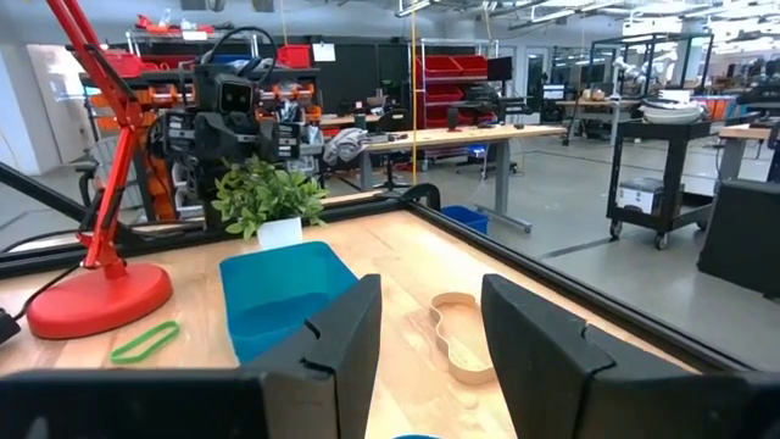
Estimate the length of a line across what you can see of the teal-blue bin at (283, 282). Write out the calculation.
Physical span ~ 14.6 cm
Edge pixels: (226, 317), (331, 249)
Apparent span = sqrt((331 - 226)**2 + (317 - 249)**2) = 125 px
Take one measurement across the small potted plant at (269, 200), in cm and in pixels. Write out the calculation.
Physical span ~ 10.2 cm
Edge pixels: (257, 235), (281, 170)
Apparent span = sqrt((281 - 257)**2 + (235 - 170)**2) = 69 px
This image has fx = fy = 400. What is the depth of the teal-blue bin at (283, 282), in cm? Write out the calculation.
Depth = focal length * physical span / apparent span = 400 * 14.6 / 125 = 46.7 cm
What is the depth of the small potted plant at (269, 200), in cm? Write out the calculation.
Depth = focal length * physical span / apparent span = 400 * 10.2 / 69 = 59.1 cm
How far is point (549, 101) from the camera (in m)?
5.618
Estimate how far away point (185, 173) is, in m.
0.657
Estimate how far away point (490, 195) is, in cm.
378.4
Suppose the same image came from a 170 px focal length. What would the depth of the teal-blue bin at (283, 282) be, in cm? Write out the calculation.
Depth = focal length * physical span / apparent span = 170 * 14.6 / 125 = 19.9 cm
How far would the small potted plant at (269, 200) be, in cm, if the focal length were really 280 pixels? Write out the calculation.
Depth = focal length * physical span / apparent span = 280 * 10.2 / 69 = 41.4 cm
